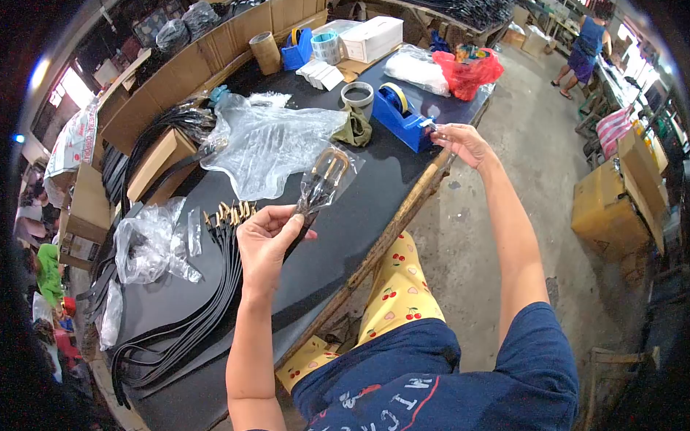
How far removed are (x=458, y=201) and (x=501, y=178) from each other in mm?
928

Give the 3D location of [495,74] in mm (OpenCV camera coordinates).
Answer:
(372, -356, 382)

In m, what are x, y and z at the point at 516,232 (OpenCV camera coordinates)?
(0.279, 0.029, 0.285)

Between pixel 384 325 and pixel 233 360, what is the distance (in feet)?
1.006

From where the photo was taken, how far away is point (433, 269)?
1.074 m

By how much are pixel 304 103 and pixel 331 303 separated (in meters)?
0.540

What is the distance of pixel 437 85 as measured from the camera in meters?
0.488

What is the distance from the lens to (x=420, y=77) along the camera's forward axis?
0.507 meters

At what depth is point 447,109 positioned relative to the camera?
1.622ft

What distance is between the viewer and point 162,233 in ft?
1.437

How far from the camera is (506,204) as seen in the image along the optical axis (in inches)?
12.21

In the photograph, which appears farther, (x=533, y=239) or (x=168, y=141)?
(x=168, y=141)

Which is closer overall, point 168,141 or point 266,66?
point 168,141

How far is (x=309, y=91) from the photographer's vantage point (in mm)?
587

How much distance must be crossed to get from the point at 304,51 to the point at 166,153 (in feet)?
1.765

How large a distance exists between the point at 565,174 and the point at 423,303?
1828mm

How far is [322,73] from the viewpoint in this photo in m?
0.532

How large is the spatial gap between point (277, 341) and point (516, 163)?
1.605 meters

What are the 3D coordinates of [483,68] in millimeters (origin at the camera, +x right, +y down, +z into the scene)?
(328, -354, 373)

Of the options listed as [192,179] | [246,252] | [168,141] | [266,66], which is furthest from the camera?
[266,66]

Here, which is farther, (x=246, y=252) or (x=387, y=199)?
(x=387, y=199)

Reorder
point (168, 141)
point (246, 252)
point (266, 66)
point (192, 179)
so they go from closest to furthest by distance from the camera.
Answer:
point (246, 252) < point (168, 141) < point (192, 179) < point (266, 66)

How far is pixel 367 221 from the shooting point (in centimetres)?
42.3
